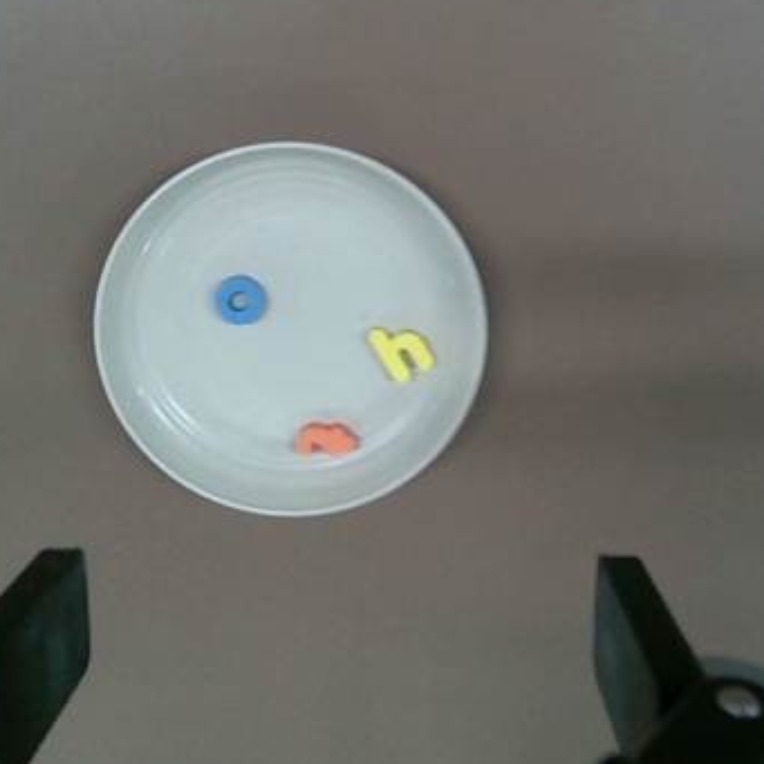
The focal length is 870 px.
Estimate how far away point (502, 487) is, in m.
0.492
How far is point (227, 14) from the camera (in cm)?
43.3
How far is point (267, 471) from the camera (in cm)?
47.4
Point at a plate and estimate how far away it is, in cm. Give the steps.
Location: (290, 321)
Edges: (95, 329), (485, 329)
Size in pixels = 485 − 95 = 390 px
Actual size ≈ 19.9 cm
Distance = focal length × actual size / size in pixels = 870 × 19.9 / 390 = 44.4 cm
